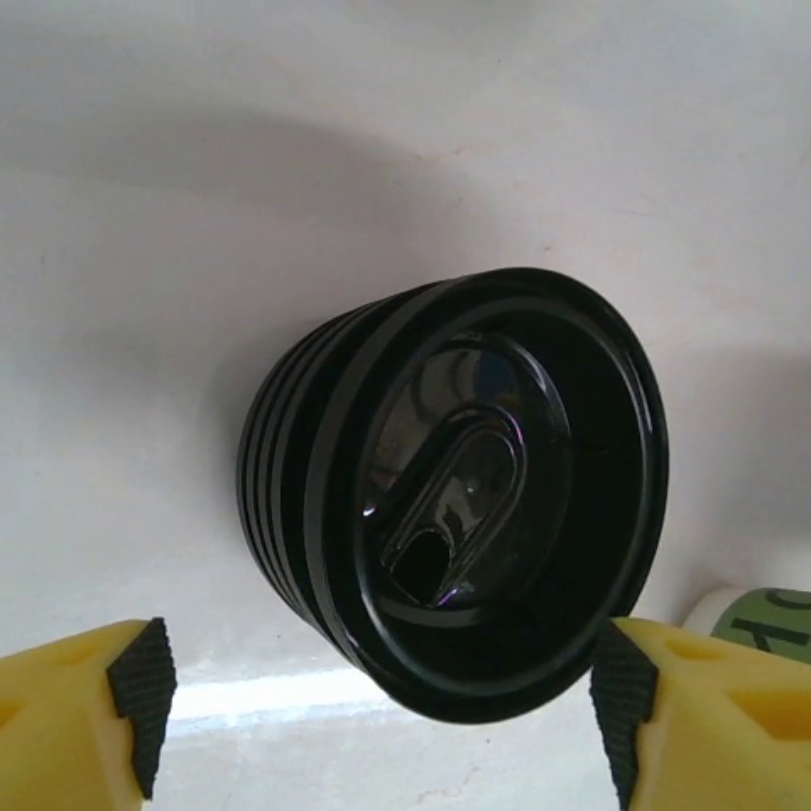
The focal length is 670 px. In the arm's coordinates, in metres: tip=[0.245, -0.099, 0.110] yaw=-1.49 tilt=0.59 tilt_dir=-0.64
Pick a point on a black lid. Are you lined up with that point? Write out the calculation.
Black lid: at (453, 468)
Spot straight below the gripper: (303, 585)
Offset right in the image ≈ 0.040 m
Offset up in the image ≈ 0.019 m
Image right, in the arm's axes = (cos(yaw), sin(yaw)) = (cos(-1.49), sin(-1.49)) = (0.081, -0.997)
Image up, in the arm's axes = (-sin(yaw), cos(yaw)) = (0.997, 0.081)
Move = offset right × image right + offset up × image up = 0.040 × (0.081, -0.997) + 0.019 × (0.997, 0.081) = (0.022, -0.038) m
Target = tip + move = (0.245, -0.099) + (0.022, -0.038) = (0.267, -0.137) m
Length of the move = √(0.022² + (-0.038)²) = 0.044 m
Lined up (within 0.02 m)? 0.044 ≥ 0.02, so no
